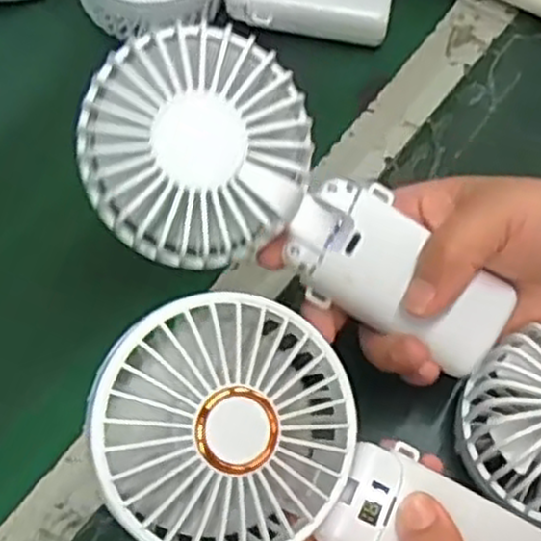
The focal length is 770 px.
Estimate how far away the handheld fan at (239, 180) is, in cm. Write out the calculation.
Opposite edges: (125, 41), (464, 378)
Real span ≈ 18.5 cm
Span in the image = sqrt((464 - 125)^2 + (378 - 41)^2) = 478 px
Depth = focal length * real span / span in the image = 770 * 18.5 / 478 = 29.8 cm
